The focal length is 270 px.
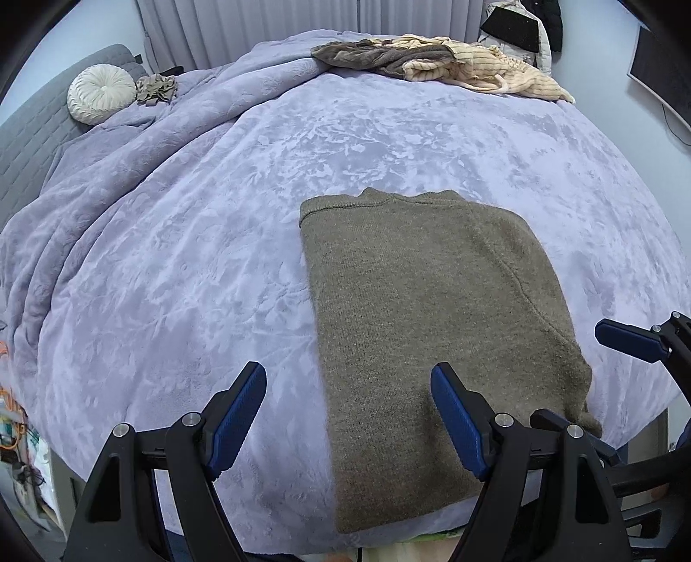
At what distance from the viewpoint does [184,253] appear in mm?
264

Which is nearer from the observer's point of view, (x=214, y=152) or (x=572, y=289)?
(x=572, y=289)

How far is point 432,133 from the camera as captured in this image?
0.36 m

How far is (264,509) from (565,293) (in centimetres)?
33.8

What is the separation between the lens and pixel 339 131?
366 millimetres

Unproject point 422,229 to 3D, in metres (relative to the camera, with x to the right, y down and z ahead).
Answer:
(0.064, -0.056, 0.219)

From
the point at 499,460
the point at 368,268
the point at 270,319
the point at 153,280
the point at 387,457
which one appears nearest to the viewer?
the point at 499,460

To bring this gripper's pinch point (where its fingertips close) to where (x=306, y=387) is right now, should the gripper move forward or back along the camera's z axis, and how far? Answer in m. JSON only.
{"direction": "forward", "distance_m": 0.059}

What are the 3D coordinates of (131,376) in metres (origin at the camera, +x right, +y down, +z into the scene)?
(-0.217, 0.082, 0.192)

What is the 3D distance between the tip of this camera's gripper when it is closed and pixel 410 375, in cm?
4.1

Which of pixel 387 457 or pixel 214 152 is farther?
pixel 214 152

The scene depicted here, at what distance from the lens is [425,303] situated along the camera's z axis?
0.576 feet

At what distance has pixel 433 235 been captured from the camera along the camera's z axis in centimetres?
21.3

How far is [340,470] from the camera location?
0.401 feet

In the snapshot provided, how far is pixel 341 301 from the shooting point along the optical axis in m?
0.18

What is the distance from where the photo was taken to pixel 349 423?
13.5 centimetres

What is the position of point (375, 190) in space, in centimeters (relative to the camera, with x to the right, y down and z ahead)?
(2.9, -10.7, 26.1)

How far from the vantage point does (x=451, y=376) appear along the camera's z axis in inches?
3.95

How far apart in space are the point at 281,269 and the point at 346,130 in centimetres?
27.2

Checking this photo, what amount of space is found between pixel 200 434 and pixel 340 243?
0.17 m

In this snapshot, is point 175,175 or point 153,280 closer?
point 153,280

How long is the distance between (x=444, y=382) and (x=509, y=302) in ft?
0.37

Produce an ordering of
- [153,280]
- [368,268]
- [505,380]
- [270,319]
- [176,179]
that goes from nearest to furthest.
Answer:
[505,380] → [368,268] → [270,319] → [153,280] → [176,179]

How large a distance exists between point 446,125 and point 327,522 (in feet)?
1.79

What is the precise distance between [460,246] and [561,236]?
176 millimetres

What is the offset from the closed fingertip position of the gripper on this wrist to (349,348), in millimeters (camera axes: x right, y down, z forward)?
(1, -2, 28)

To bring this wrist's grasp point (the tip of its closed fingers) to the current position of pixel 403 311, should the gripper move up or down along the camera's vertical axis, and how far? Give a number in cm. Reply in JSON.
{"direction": "up", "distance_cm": 2.4}
